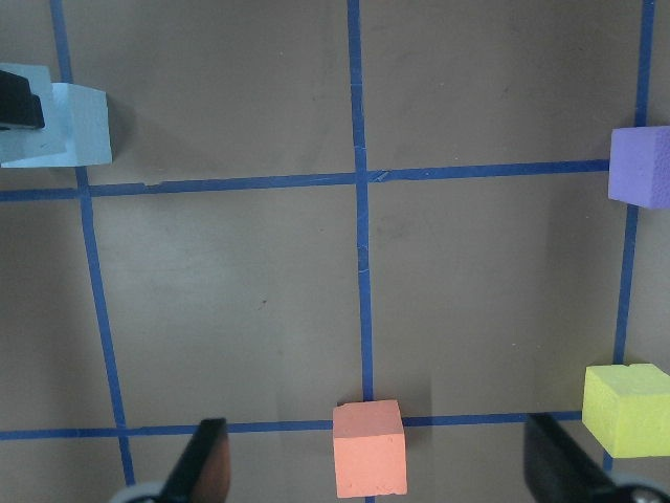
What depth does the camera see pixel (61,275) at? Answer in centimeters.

Looks like 44.7 centimeters.

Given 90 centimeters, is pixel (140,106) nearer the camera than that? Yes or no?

yes

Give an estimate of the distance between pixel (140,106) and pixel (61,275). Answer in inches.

About 6.8 inches, straight-line.

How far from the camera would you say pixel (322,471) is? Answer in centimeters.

Depth: 48.6 centimeters.

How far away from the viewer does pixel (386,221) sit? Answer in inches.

16.9 inches, roughly.

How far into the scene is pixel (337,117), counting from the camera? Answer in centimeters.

It's roughly 41.1 centimeters from the lens.

